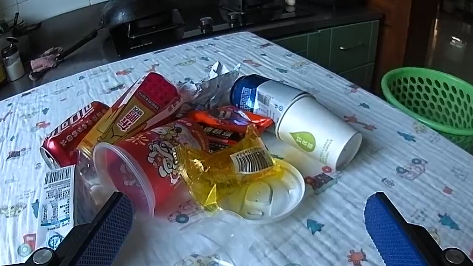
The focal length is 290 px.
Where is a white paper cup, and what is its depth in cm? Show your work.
Pixel: (307, 125)
Endpoints: (307, 153), (332, 113)
Size in the image = √((332 − 307)² + (153 − 113)²) = 47 px
Real size ≈ 5.4 cm
Depth = focal length × real size / size in the image = 290 × 5.4 / 47 = 33.3 cm
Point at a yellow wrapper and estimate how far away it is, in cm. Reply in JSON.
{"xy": [214, 175], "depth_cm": 24.8}
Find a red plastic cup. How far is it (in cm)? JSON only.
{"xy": [138, 167], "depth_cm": 24.0}
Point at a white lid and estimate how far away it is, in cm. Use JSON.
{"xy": [265, 200], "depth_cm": 28.5}
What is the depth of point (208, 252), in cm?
24.2
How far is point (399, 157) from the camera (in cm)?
33.5
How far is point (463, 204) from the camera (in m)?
0.25
